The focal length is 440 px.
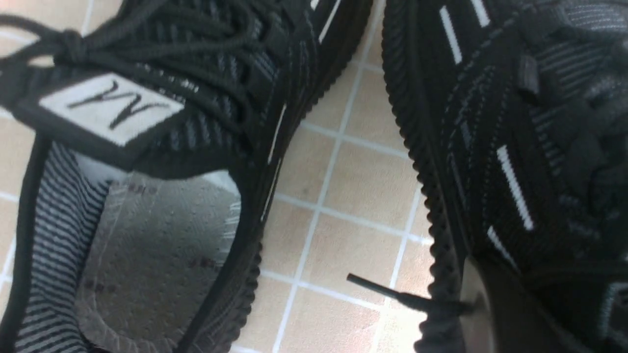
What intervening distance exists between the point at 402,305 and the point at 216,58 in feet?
0.517

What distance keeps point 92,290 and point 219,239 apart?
2.29 inches

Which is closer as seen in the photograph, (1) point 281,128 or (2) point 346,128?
(1) point 281,128

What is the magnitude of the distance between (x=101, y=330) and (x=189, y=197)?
0.069 meters

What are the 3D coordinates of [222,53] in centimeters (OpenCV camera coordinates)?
(-3.5, -4.6, 15.6)

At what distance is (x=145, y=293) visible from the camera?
0.656ft

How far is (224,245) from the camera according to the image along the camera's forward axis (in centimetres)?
20.6

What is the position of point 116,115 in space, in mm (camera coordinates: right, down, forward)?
(-57, -19, 124)

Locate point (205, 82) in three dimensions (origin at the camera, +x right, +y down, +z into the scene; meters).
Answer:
(-0.039, -0.034, 0.148)

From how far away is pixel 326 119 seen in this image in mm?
243

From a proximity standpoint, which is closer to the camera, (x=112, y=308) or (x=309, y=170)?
(x=112, y=308)

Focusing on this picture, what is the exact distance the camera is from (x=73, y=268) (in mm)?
182

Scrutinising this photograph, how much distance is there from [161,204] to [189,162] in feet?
0.296

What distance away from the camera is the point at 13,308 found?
0.478ft

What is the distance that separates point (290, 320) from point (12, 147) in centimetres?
17.6

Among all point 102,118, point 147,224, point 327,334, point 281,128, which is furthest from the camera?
point 327,334

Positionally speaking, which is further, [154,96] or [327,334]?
[327,334]

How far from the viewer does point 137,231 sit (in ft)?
0.670

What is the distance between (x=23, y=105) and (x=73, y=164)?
0.213ft

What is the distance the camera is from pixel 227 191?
21.2 centimetres

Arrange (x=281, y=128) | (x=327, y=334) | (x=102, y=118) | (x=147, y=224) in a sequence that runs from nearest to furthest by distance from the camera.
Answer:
(x=102, y=118)
(x=281, y=128)
(x=147, y=224)
(x=327, y=334)

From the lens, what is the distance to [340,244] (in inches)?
9.41

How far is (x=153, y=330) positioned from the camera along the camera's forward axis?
199mm
